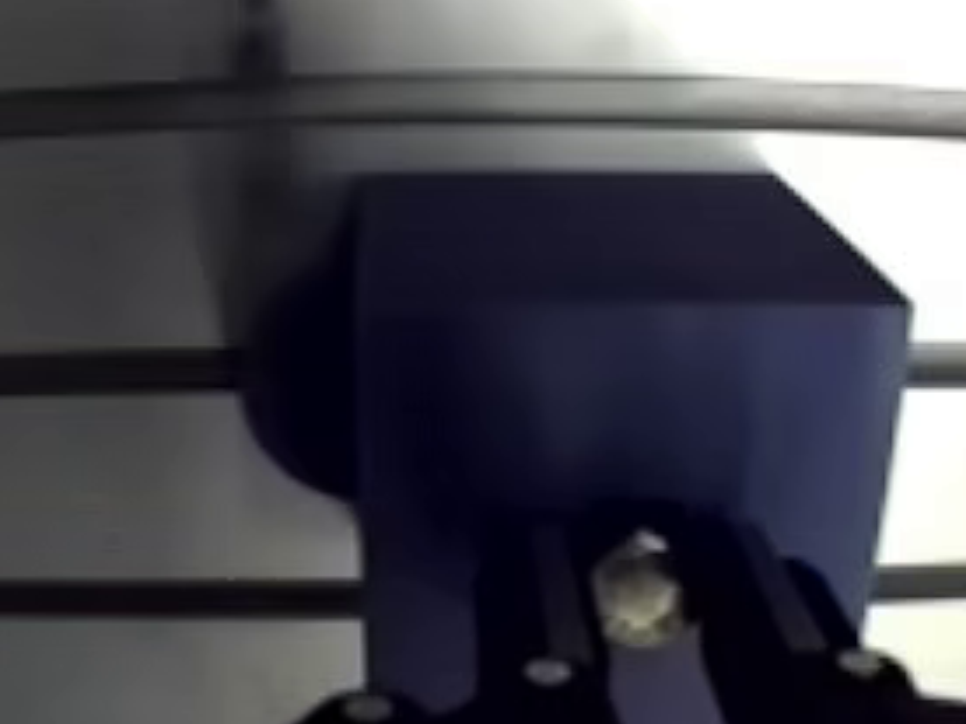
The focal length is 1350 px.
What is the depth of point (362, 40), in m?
0.22
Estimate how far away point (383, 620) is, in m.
0.19
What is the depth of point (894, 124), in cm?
23.3
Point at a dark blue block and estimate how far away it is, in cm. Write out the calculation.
Pixel: (624, 327)
Opposite edges: (358, 440), (890, 440)
Apparent size = 890 - 358 = 532 px
Real size ≈ 7.4 cm
Depth = focal length × real size / apparent size = 1350 × 7.4 / 532 = 18.8 cm
